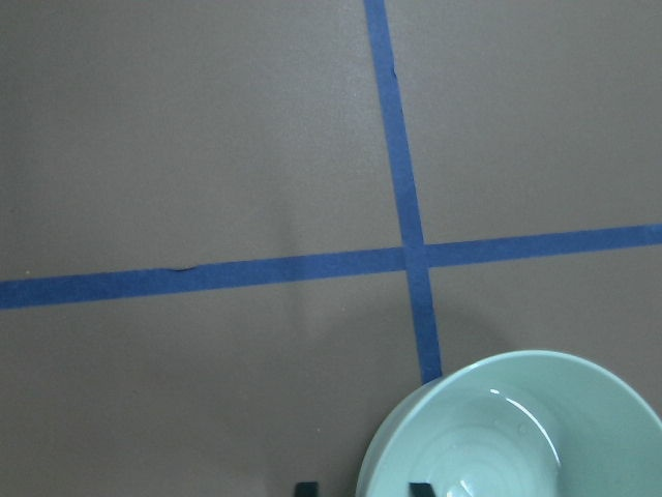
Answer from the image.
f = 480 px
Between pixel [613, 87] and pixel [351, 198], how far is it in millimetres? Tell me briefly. approx 155 mm
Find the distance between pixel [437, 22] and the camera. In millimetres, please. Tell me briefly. Looks like 230 mm.
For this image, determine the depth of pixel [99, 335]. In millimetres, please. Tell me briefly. Pixel [99, 335] sits about 182 mm away.
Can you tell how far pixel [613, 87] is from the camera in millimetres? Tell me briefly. About 246 mm from the camera.
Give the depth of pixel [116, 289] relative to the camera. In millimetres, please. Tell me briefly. It's about 186 mm away.
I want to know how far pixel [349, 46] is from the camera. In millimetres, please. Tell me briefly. Roughly 219 mm from the viewpoint.
